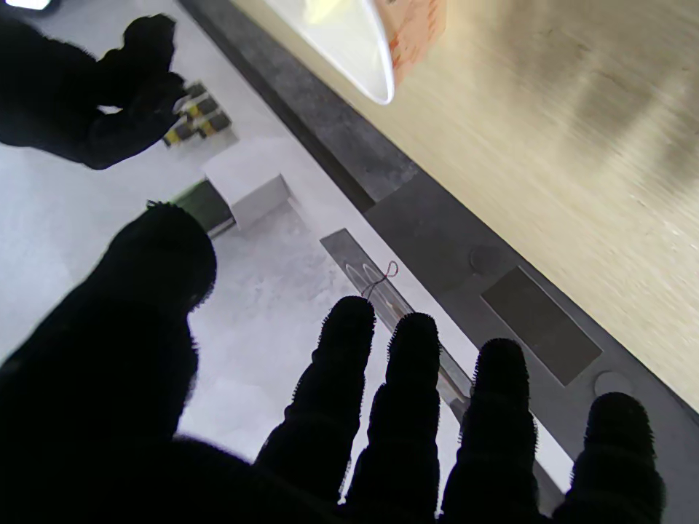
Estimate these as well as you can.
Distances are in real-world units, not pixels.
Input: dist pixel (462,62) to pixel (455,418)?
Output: Between pixel (462,62) and pixel (455,418), the distance is 32.8 cm.
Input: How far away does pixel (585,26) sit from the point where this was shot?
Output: The camera sees pixel (585,26) at a depth of 16.0 cm.
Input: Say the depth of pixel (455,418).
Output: Looking through the camera, pixel (455,418) is about 40.8 cm away.
